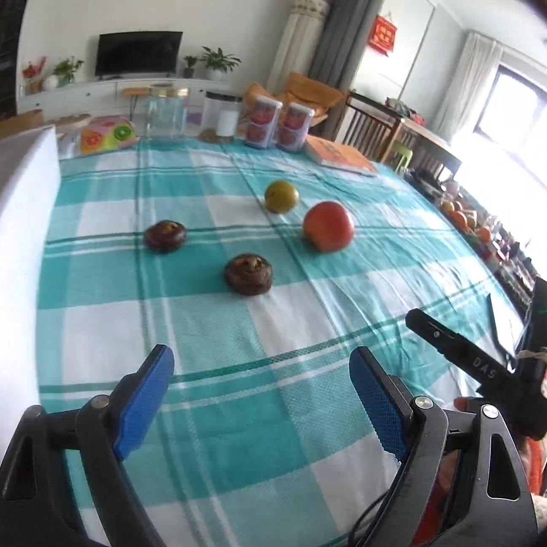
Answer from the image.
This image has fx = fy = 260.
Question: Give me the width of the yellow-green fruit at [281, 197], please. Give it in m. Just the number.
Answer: 0.051

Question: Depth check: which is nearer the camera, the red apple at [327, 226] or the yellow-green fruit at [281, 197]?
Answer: red apple

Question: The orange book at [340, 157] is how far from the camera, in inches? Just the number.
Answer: 23.7

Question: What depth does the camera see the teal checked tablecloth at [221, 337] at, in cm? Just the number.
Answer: 22.2

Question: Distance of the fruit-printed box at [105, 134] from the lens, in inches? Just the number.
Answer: 14.9

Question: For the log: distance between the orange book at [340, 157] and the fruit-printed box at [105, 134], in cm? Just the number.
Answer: 55.6

